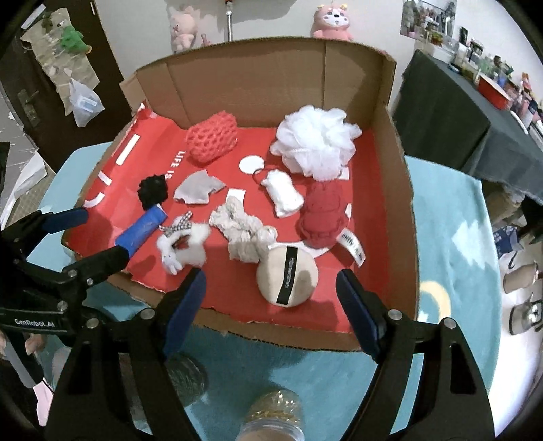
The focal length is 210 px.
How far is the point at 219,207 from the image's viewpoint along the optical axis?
0.20 m

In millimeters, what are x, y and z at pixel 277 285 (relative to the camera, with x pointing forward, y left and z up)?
(167, -6, -57)

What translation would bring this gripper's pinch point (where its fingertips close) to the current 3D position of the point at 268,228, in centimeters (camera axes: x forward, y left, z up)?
(4.0, 0.2, 2.7)

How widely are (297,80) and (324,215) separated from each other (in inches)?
6.60

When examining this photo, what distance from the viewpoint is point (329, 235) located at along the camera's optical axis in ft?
0.56

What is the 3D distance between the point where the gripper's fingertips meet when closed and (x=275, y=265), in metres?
0.05

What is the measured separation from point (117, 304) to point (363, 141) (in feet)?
1.19

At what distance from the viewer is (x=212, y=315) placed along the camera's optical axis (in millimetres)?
152

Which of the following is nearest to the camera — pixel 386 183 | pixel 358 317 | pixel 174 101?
pixel 358 317

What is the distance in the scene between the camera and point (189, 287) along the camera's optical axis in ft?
0.29

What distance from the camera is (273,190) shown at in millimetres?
208

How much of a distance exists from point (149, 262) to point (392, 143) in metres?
0.28

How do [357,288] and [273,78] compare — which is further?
[273,78]

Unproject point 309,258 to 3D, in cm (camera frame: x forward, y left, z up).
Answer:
(17.5, -3.4, -3.6)

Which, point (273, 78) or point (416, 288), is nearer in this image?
point (416, 288)

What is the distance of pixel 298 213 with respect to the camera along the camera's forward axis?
0.696 feet

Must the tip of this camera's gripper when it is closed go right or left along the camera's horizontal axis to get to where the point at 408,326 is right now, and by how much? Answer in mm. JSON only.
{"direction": "right", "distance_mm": 52}

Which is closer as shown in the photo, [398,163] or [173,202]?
[398,163]

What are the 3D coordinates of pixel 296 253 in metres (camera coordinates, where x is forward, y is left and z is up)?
(0.178, -0.023, -0.032)

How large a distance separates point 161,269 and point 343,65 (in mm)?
297

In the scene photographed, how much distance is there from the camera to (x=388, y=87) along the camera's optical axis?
0.17 meters

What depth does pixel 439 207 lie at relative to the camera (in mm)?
202

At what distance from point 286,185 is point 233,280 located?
0.347 feet

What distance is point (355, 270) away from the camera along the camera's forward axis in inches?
6.94

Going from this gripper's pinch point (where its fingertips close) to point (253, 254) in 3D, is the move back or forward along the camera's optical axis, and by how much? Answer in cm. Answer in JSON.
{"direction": "forward", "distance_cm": 3.5}

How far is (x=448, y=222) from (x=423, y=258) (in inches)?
2.83

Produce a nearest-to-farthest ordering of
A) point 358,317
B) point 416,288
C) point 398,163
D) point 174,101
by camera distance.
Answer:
point 358,317 < point 416,288 < point 398,163 < point 174,101
